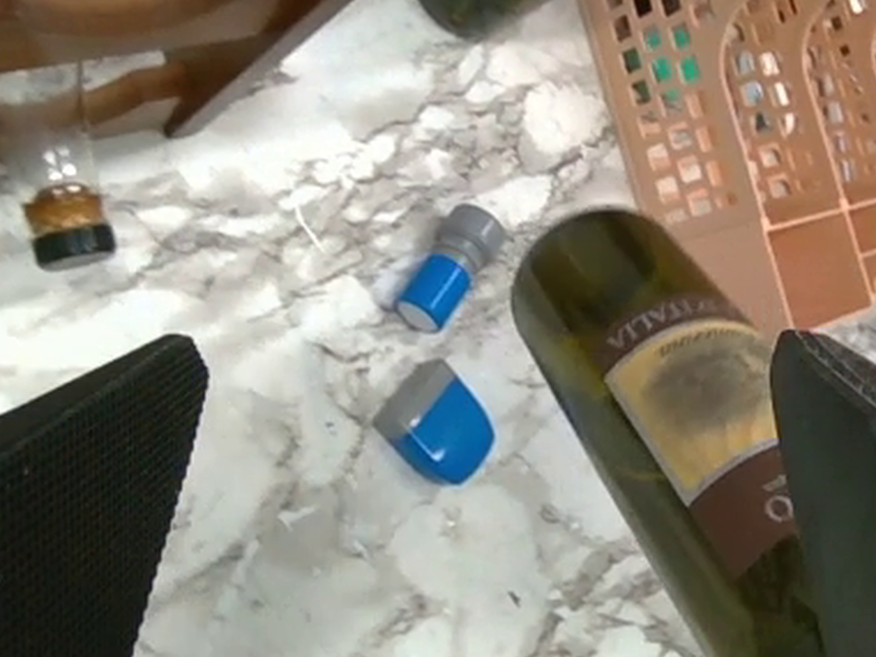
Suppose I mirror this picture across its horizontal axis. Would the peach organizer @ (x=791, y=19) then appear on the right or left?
right
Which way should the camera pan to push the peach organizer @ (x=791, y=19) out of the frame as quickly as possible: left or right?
left
